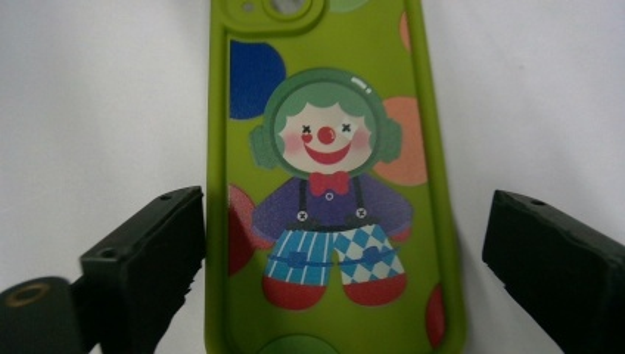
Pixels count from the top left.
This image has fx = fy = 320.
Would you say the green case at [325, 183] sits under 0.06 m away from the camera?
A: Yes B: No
B
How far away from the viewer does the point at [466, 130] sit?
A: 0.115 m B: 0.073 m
A
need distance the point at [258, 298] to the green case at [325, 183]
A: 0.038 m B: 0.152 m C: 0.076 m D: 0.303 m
A
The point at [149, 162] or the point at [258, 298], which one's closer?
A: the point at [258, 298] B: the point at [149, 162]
A
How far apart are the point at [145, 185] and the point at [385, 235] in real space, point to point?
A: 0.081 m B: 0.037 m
A
